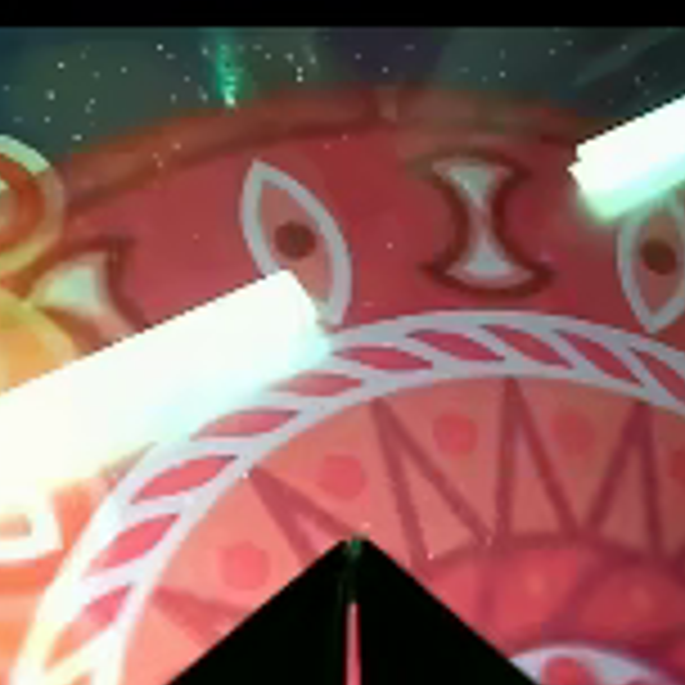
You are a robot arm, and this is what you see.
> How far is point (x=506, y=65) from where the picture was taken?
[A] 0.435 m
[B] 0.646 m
B
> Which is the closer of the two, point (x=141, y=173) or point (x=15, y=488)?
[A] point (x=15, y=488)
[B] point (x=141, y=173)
A
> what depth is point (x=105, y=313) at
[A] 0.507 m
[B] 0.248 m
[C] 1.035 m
A
